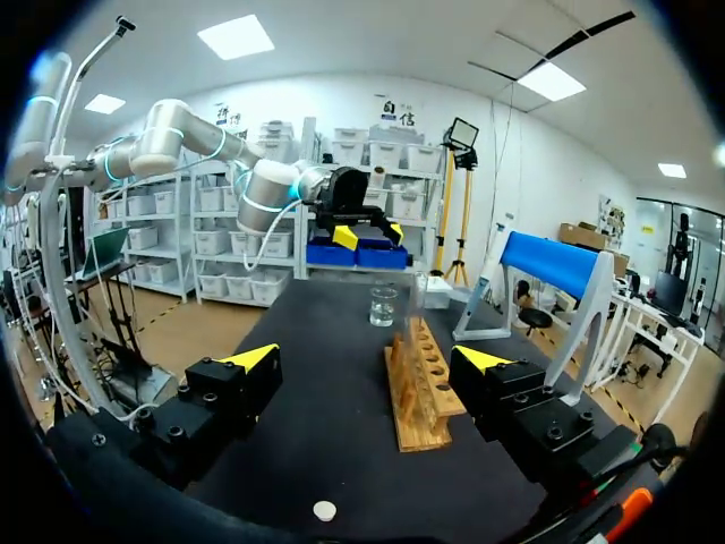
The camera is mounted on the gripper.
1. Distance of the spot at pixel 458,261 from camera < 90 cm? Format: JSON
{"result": false}
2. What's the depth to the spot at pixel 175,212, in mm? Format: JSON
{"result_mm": 1852}
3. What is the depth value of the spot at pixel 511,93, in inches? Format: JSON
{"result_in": 72.7}
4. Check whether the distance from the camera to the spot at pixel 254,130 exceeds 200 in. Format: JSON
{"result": false}
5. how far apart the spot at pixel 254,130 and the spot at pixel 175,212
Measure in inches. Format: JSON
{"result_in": 49.4}
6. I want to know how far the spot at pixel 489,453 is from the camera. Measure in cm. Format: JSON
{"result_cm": 21.1}
